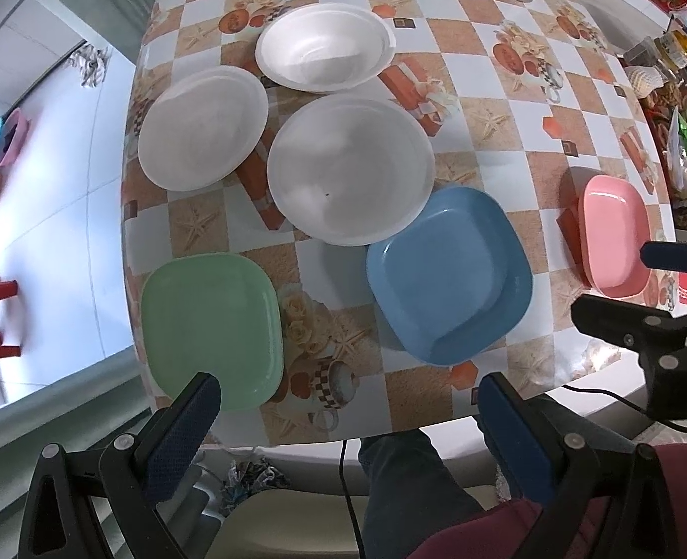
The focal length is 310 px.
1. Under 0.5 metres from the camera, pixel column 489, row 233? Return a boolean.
True
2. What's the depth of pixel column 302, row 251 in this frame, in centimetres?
26 centimetres
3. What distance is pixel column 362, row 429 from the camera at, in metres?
0.26 metres
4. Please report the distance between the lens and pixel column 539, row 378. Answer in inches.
10 inches
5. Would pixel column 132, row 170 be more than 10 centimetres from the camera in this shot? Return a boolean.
True
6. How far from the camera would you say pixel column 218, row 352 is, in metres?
0.25 metres
